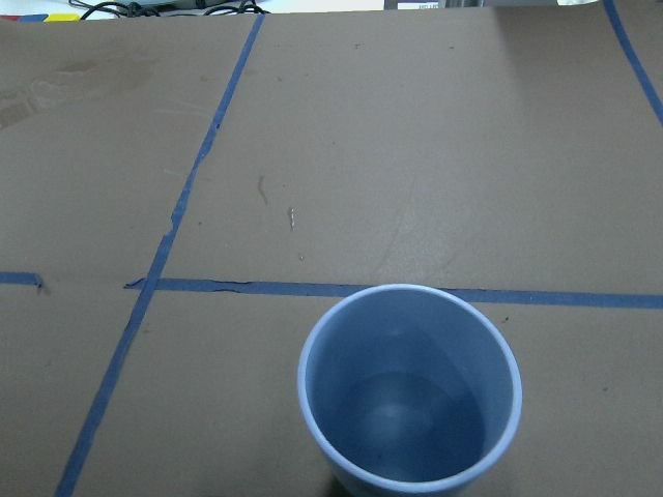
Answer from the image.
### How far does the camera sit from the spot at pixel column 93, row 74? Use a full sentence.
The spot at pixel column 93, row 74 sits 53.0 cm from the camera.

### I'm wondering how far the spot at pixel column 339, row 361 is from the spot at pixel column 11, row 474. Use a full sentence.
The 3D distance between the spot at pixel column 11, row 474 and the spot at pixel column 339, row 361 comes to 19.8 cm.

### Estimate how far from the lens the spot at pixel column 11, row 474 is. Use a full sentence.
The camera sees the spot at pixel column 11, row 474 at a depth of 26.2 cm.

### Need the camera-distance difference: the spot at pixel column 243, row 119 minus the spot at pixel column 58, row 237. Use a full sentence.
The range offset of the spot at pixel column 243, row 119 beyond the spot at pixel column 58, row 237 is 8.2 cm.

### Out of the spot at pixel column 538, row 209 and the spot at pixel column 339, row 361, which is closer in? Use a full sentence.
Of the spot at pixel column 339, row 361 and the spot at pixel column 538, row 209, the one nearer the lens is the spot at pixel column 339, row 361.

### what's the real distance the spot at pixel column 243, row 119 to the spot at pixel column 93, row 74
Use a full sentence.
Measured in 3D, the distance from the spot at pixel column 243, row 119 to the spot at pixel column 93, row 74 is 20.6 cm.

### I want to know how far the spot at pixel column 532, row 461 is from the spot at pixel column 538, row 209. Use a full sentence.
The spot at pixel column 538, row 209 lies at a distance from the spot at pixel column 532, row 461 of about 18.4 cm.

